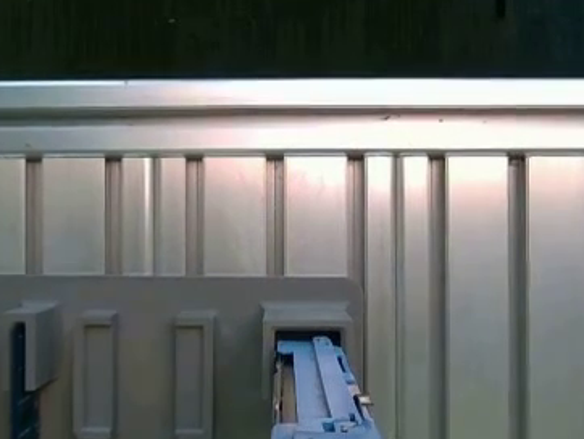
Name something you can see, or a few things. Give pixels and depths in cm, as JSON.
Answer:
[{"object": "stand", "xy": [139, 307], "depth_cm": 30.0}]

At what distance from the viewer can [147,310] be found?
0.300m

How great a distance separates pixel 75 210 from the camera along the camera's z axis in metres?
0.311

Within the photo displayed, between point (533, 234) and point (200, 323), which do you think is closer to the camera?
point (200, 323)

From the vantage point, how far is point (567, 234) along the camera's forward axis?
0.316 m

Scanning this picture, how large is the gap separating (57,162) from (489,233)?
215 millimetres

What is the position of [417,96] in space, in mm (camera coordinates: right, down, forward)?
(61, -61, 314)

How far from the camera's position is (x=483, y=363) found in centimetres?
31.5

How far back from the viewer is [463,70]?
1.126m

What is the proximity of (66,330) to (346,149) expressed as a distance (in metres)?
0.159

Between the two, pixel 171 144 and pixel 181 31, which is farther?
pixel 181 31

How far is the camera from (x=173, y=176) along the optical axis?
0.312 meters

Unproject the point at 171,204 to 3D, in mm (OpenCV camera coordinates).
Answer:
(-59, -7, 312)

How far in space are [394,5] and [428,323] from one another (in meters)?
0.924

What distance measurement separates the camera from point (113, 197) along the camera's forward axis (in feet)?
1.026

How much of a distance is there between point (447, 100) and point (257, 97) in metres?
0.093

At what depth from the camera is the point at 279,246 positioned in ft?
1.029

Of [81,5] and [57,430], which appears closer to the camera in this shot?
[57,430]
